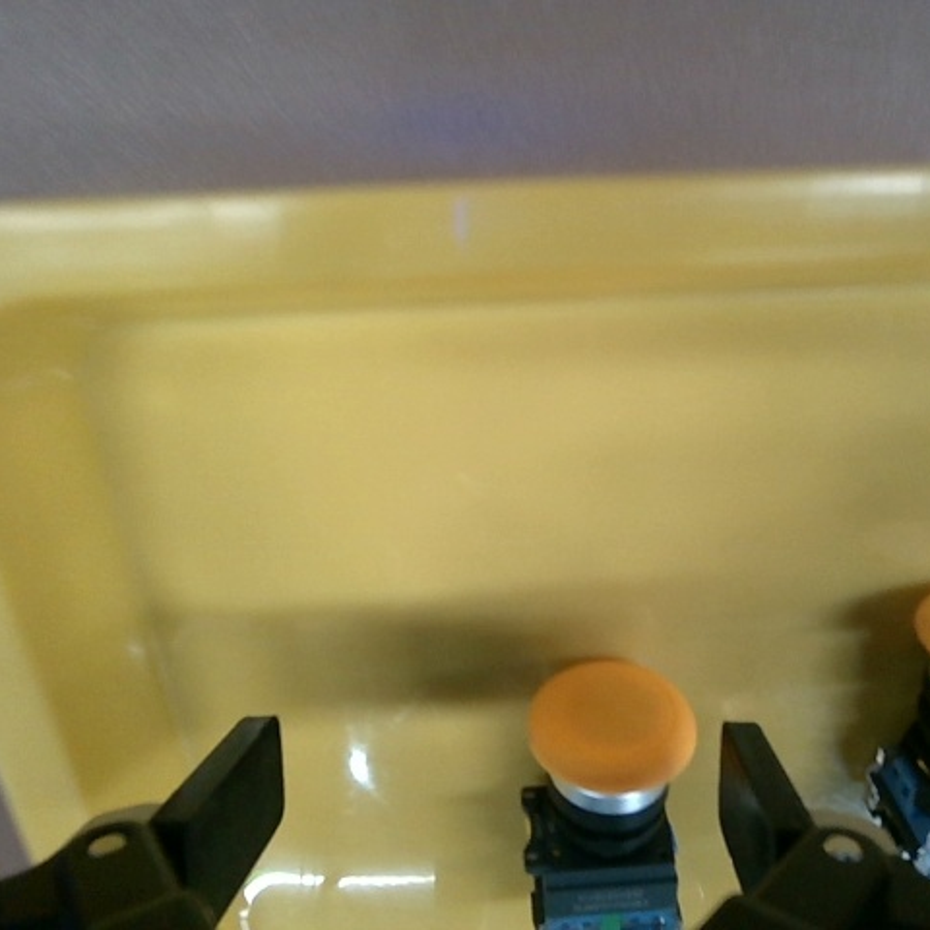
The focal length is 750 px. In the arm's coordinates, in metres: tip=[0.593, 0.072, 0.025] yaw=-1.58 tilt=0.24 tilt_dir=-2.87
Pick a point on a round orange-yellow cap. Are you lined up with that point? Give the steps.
Round orange-yellow cap: pixel (609, 729)
Where the gripper would land: (507, 669)
Offset right in the picture ≈ 0.022 m
Offset up in the picture ≈ -0.002 m
Picture right, in the arm's axes = (cos(yaw), sin(yaw)) = (cos(-1.58), sin(-1.58)) = (-0.009, -1.000)
Picture up, in the arm's axes = (-sin(yaw), cos(yaw)) = (1.000, -0.009)
Move = offset right × picture right + offset up × picture up = 0.022 × (-0.009, -1.000) + (-0.002) × (1.000, -0.009) = (-0.002, -0.022) m
New position = tip + move = (0.593, 0.072) + (-0.002, -0.022) = (0.591, 0.050) m
Distance to move = √((-0.002)² + (-0.022)²) = 0.022 m
Lined up (within 0.02 m)? 0.022 ≥ 0.02, so no
